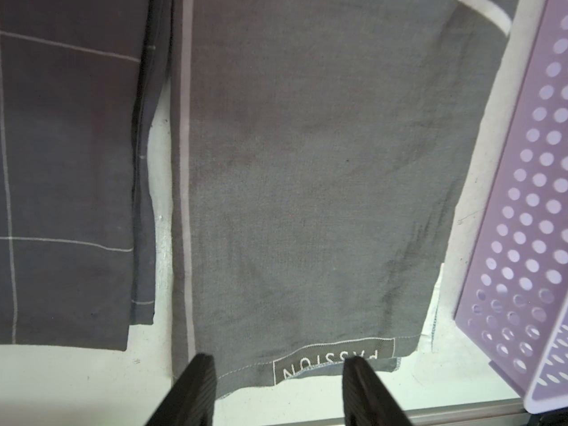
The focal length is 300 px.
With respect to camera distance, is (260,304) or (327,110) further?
(260,304)

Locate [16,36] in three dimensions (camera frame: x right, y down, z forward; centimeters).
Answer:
(-12.5, -7.7, 13.5)

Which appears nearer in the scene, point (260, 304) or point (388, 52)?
point (388, 52)

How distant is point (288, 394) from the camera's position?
27.6 centimetres

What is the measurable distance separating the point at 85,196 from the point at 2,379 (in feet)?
0.47

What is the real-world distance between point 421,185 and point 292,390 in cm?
20.1

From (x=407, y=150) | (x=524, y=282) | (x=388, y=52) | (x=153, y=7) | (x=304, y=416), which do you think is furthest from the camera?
(x=304, y=416)

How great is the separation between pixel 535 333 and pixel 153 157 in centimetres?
29.8

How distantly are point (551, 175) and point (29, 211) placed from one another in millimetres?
334

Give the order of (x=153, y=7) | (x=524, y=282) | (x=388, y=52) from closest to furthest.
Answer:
1. (x=153, y=7)
2. (x=388, y=52)
3. (x=524, y=282)

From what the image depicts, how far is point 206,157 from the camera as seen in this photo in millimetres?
175

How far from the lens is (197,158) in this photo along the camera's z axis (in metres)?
0.17

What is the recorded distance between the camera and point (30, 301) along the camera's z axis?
172 mm

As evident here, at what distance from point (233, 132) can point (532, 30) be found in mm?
238

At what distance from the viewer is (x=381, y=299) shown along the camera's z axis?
0.24 metres

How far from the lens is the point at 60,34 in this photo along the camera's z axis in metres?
0.14

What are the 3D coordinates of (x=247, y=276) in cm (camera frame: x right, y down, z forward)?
(-2.5, 4.0, 20.2)

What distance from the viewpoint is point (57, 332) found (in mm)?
181

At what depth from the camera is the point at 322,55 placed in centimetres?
16.5

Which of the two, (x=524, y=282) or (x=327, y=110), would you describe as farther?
(x=524, y=282)

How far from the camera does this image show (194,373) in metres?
0.09

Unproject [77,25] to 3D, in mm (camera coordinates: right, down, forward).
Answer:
(-99, -84, 138)

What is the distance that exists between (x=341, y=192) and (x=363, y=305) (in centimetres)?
9.1
